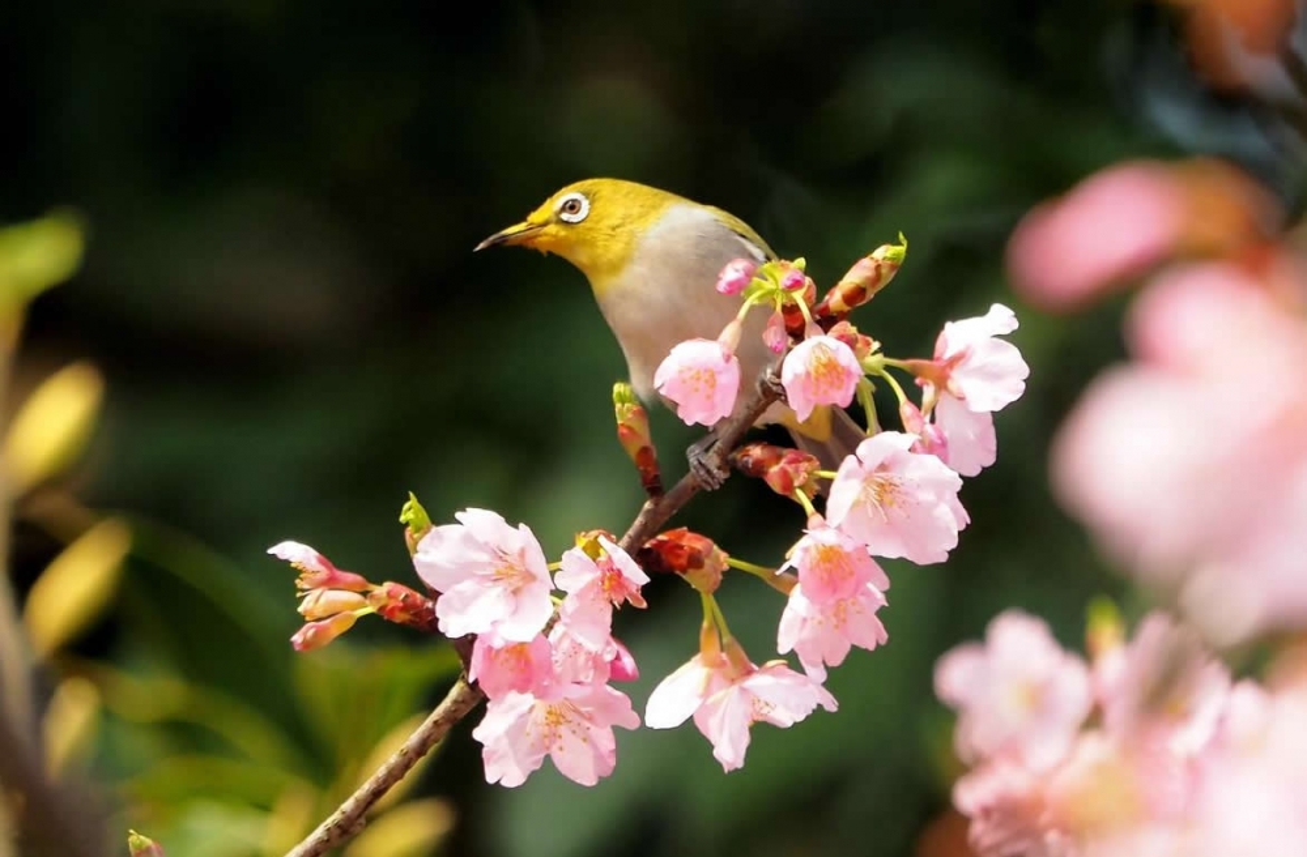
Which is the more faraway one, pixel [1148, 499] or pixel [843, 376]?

Pixel [843, 376]

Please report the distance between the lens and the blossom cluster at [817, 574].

41.3 centimetres

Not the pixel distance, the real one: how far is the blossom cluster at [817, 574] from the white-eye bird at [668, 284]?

17.0 centimetres

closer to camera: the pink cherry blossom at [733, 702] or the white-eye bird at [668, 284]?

The pink cherry blossom

